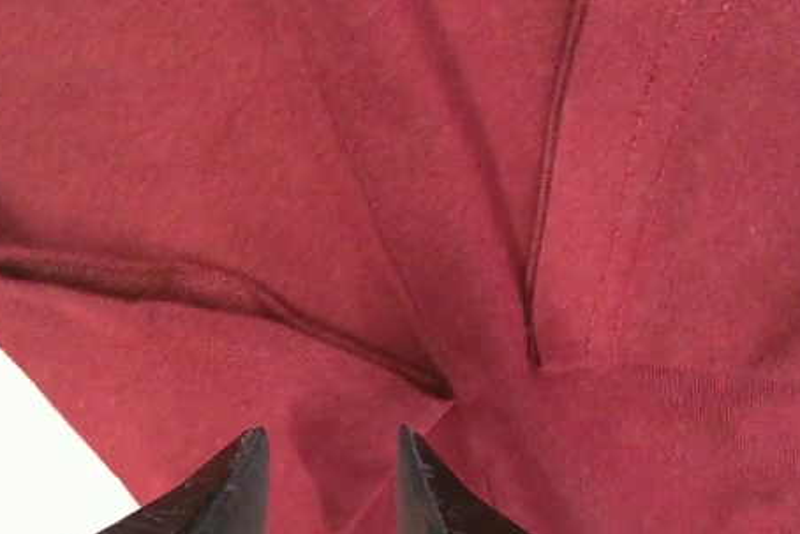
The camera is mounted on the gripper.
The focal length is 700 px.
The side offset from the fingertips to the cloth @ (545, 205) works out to 4.3 cm right.
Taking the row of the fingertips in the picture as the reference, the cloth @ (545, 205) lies above it.
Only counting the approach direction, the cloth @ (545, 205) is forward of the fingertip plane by 3.0 cm.
